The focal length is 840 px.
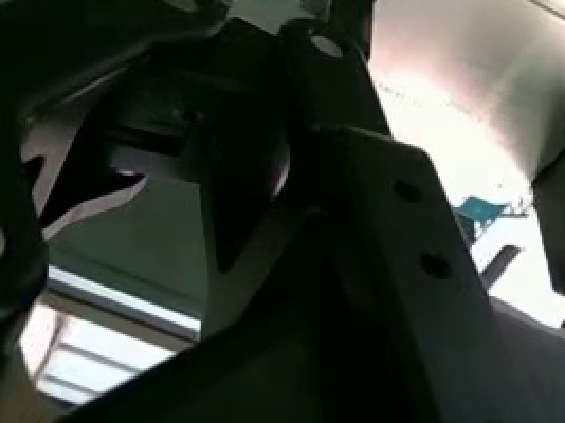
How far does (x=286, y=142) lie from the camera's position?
0.10 m

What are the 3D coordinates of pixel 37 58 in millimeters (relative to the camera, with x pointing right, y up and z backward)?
(-26, 16, -91)

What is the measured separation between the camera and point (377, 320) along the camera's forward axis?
0.07 metres

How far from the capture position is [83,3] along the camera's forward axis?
0.10 metres

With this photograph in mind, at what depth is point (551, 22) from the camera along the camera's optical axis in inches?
5.43

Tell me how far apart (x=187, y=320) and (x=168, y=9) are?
21.2 cm

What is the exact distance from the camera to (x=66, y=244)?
308 mm

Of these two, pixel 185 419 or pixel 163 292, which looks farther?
pixel 163 292

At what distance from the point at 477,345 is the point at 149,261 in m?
0.25

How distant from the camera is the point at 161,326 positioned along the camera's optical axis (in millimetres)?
310

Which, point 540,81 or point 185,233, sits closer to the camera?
point 540,81

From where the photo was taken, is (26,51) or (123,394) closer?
(123,394)

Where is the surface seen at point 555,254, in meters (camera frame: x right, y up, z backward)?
(0.045, -0.007, -0.137)

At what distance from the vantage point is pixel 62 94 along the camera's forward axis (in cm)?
9.0

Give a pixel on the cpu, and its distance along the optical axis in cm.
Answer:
[483, 53], 14.0 cm

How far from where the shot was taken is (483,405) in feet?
0.23

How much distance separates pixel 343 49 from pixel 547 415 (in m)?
0.06

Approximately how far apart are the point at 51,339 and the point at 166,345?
0.946ft
